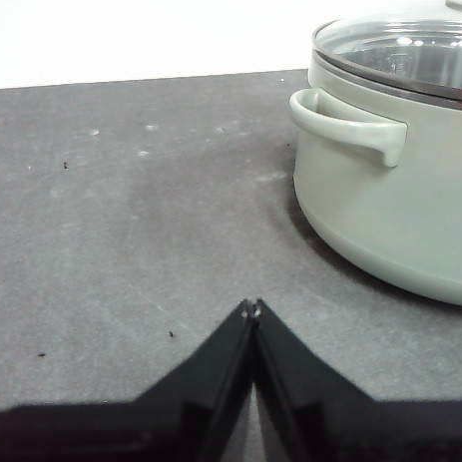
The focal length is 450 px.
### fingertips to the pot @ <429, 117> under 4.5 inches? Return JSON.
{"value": false}

